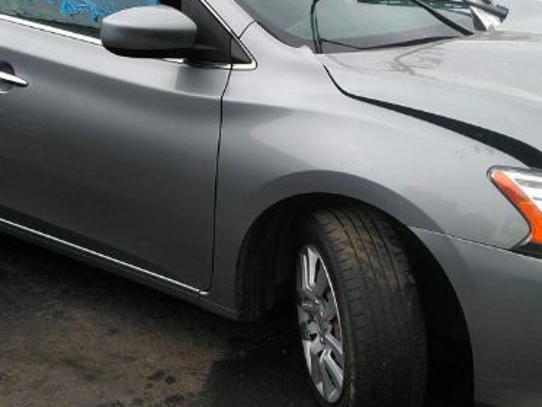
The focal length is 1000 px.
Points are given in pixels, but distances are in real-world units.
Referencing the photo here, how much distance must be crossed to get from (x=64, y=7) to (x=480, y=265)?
1.86 meters

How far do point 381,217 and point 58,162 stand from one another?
4.29 feet

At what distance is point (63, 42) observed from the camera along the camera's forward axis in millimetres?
3584

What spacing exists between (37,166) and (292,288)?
1.06m

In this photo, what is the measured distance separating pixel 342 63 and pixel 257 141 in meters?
0.37

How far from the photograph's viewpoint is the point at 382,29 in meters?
3.45

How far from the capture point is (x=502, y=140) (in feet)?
9.00

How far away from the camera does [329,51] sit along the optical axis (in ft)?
10.5

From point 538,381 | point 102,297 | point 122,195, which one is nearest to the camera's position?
point 538,381

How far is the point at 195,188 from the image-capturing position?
323cm

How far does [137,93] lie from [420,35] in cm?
100

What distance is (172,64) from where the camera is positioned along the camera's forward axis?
3.31 meters

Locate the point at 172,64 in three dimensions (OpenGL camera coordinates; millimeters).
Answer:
(-327, 460, -3314)

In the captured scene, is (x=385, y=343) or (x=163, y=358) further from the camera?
(x=163, y=358)

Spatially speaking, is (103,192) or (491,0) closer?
(103,192)

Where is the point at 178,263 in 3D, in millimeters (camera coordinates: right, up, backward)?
(-312, -202, -3382)

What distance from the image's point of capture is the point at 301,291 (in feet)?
10.3

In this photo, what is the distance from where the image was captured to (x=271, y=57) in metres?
3.15

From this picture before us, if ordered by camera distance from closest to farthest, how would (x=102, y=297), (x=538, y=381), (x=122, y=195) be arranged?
(x=538, y=381) → (x=122, y=195) → (x=102, y=297)

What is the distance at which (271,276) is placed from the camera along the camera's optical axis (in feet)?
10.8

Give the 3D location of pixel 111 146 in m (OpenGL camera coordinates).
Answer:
(-0.55, 0.20, -3.42)

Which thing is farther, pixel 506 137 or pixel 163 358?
pixel 163 358

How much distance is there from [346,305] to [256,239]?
1.46 feet
